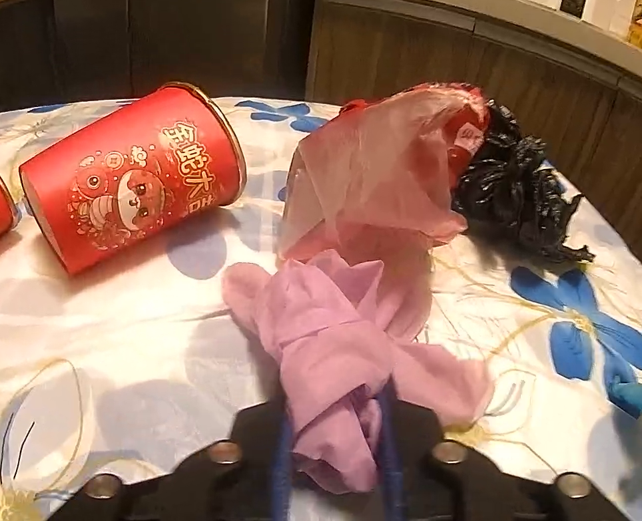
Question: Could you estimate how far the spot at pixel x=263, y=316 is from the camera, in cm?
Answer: approximately 12.2 cm

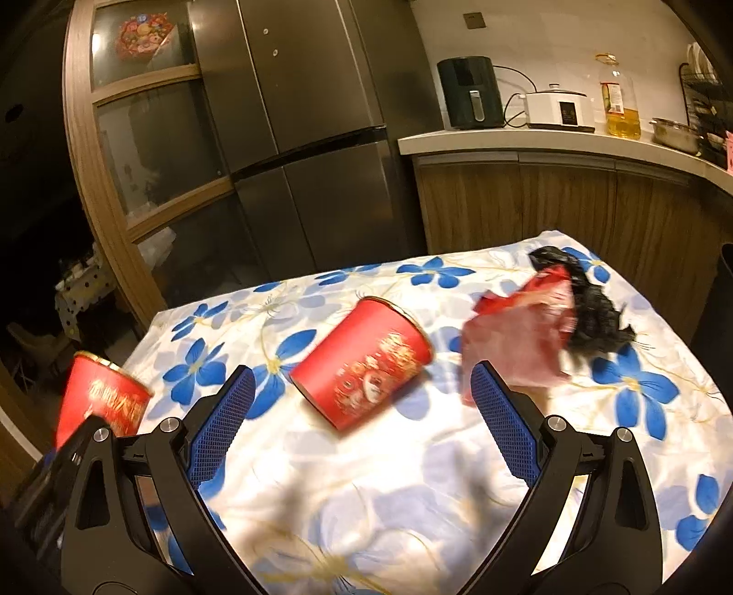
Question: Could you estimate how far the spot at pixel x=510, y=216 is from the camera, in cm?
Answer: approximately 69.8 cm

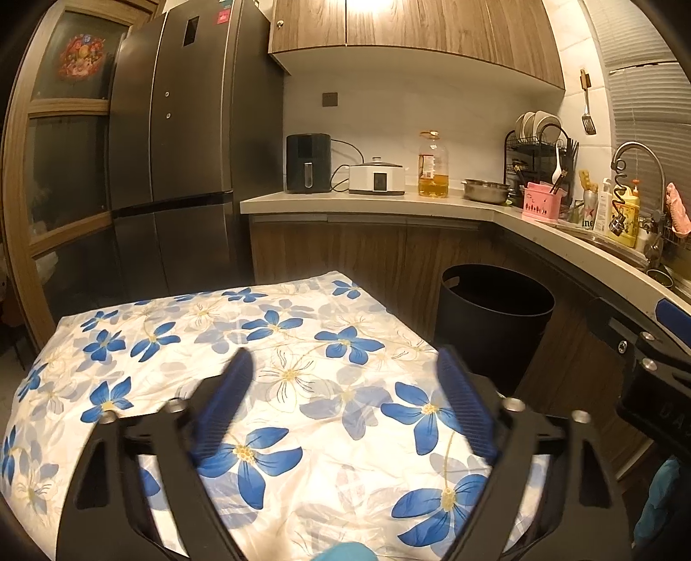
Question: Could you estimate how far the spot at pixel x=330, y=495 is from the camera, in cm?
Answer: approximately 18.1 cm

